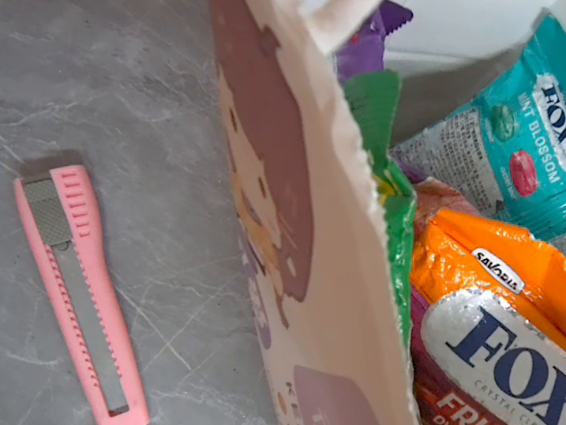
point (13, 308) depth (from camera) = 336 mm
point (313, 73) depth (from camera) = 82 mm
point (321, 242) depth (from camera) = 96 mm
point (549, 269) depth (from camera) = 169 mm
